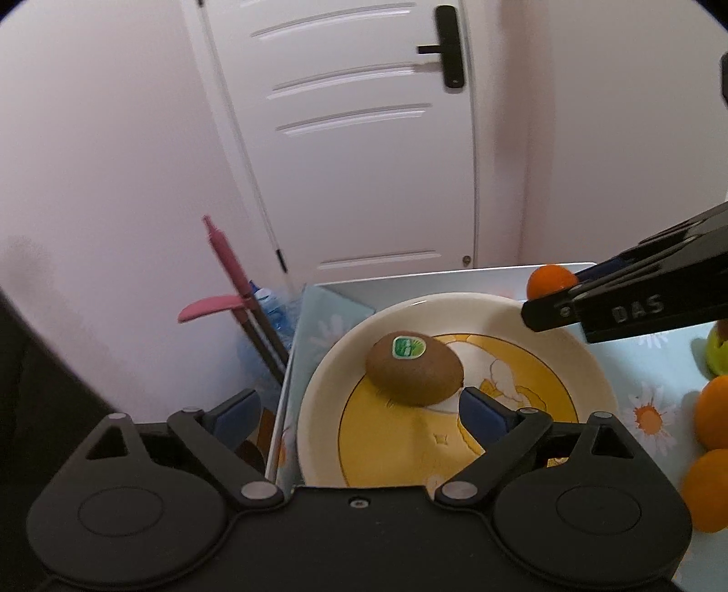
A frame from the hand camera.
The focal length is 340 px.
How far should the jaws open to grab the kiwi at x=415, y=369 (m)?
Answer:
Approximately 0.059 m.
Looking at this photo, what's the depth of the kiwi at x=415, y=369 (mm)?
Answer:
Approximately 209 mm.
